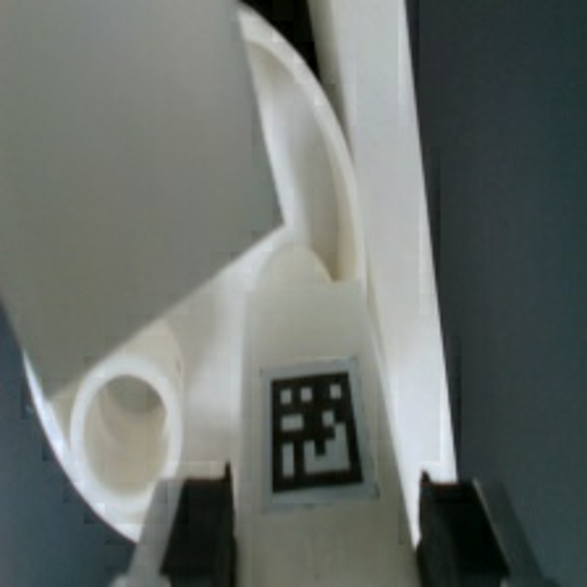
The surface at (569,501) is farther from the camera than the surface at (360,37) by 4.1 inches.
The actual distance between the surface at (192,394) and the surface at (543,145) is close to 6.0 inches.
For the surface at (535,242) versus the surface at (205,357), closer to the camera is the surface at (205,357).
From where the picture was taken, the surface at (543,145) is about 6.8 inches away.
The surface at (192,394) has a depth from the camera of 6.3 inches.
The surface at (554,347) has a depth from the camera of 7.7 inches.
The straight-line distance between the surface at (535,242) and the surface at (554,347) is 1.4 inches.
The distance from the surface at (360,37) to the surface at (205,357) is 3.4 inches.
